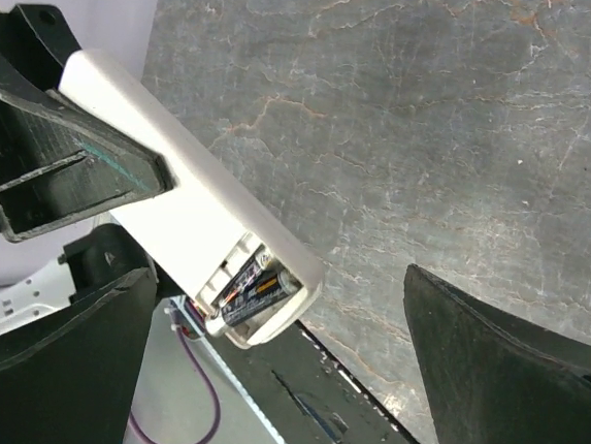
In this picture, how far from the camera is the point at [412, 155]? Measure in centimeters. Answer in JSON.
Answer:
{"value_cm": 33.9}
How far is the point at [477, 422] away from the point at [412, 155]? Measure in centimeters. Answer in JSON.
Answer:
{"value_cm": 26.6}
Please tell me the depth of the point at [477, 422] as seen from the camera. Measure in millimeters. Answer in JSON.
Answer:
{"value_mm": 95}
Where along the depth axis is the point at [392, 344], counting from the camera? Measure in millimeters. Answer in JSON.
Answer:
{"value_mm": 358}
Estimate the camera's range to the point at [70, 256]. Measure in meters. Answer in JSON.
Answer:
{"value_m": 0.429}
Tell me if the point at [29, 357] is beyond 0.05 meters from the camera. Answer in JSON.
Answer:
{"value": true}
